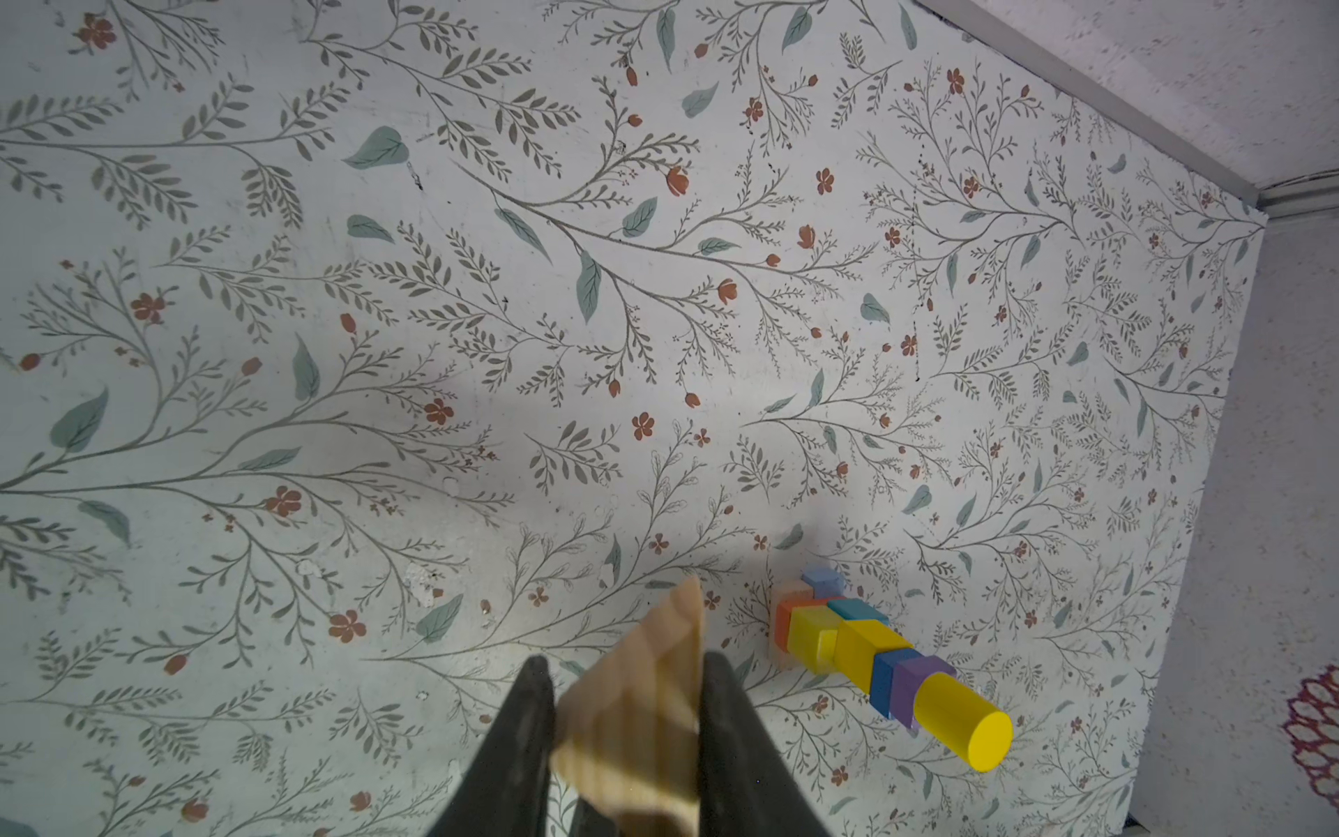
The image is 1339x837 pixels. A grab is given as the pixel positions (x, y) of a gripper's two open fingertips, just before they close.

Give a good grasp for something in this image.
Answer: [[923, 767], [949, 628]]

